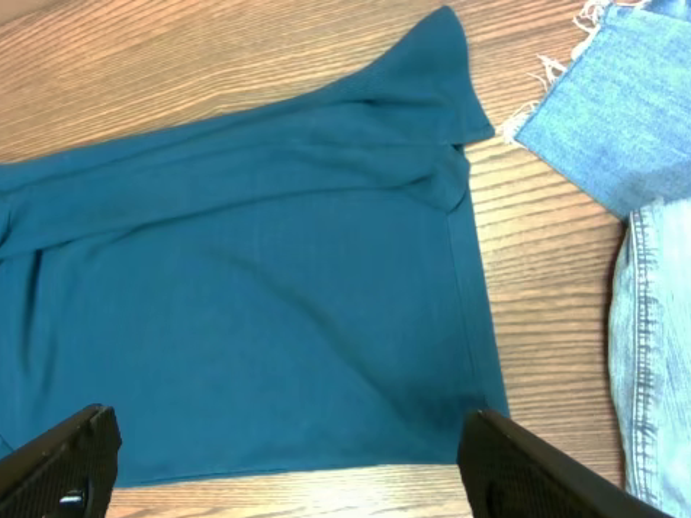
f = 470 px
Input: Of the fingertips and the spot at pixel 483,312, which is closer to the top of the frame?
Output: The spot at pixel 483,312 is closer to the top edge than the fingertips.
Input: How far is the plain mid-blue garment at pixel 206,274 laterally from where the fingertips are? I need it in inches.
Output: Probably 3.1 in left.
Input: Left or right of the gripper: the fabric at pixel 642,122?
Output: For the fabric at pixel 642,122, it's right.
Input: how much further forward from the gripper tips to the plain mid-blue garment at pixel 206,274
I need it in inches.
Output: 12.9 in in the pointing direction.
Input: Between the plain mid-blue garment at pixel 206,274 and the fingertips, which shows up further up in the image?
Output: In the image, the plain mid-blue garment at pixel 206,274 appears further up.
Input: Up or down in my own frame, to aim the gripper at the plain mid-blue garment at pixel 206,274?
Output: Move the gripper down.
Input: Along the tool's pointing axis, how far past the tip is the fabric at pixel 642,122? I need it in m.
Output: Estimated 0.288 m.
